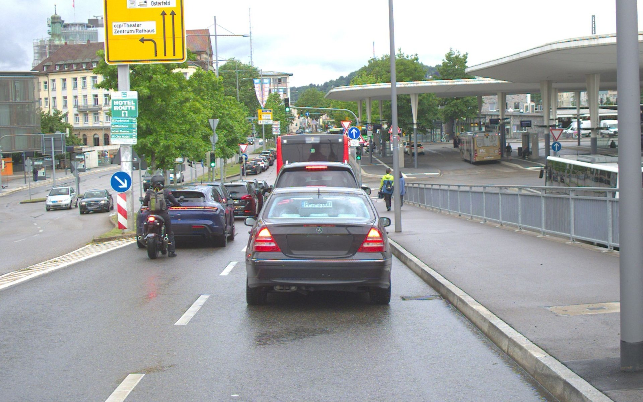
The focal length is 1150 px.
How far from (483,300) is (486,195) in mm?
19669

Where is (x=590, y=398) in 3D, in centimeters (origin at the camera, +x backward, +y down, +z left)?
(-721, 125, -171)

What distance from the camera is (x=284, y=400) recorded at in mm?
7883

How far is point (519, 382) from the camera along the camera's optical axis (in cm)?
853

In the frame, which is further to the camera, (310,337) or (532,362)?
(310,337)

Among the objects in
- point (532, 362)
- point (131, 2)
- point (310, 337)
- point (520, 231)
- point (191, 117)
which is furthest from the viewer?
point (191, 117)

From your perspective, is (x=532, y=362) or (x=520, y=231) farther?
(x=520, y=231)

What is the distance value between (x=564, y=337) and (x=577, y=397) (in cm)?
224

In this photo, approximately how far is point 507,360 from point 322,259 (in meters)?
3.45

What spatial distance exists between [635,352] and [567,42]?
39.2m

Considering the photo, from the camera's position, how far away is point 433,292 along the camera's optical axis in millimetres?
15008

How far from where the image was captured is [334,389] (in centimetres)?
823

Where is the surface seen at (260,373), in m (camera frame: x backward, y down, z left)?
(-8.83, 1.35, 0.46)

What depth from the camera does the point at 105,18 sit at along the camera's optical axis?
107 feet

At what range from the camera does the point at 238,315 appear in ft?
41.0

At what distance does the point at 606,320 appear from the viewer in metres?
10.3

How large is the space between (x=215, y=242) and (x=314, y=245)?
14.5 metres

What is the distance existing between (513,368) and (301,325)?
2.96m

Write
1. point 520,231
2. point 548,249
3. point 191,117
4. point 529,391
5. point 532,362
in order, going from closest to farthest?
point 529,391 → point 532,362 → point 548,249 → point 520,231 → point 191,117

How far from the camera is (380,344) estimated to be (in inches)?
413

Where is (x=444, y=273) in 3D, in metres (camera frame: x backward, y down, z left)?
(-16.29, 1.08, -1.77)

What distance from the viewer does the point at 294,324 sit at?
11933mm

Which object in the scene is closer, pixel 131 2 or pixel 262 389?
pixel 262 389
